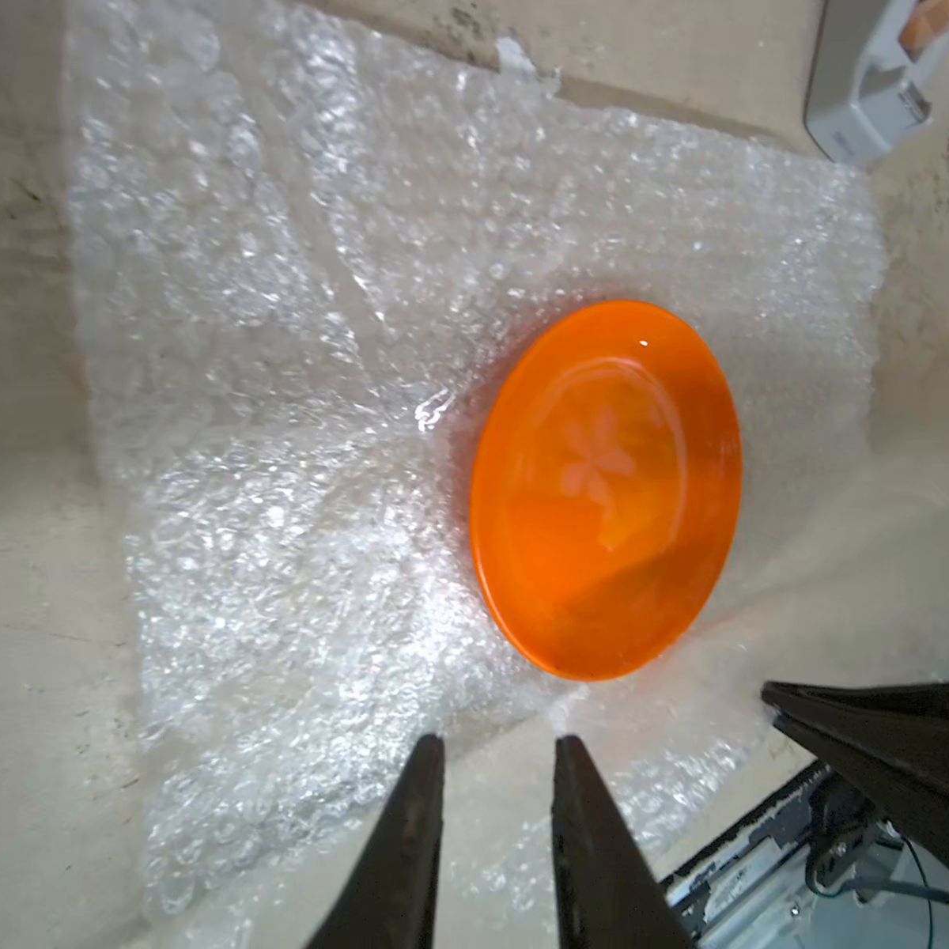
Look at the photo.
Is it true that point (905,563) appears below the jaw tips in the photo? No.
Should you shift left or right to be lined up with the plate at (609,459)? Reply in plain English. Should be right.
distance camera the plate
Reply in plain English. 9.6 in from the camera.
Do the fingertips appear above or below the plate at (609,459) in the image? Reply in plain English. In the image, the fingertips are below the plate at (609,459).
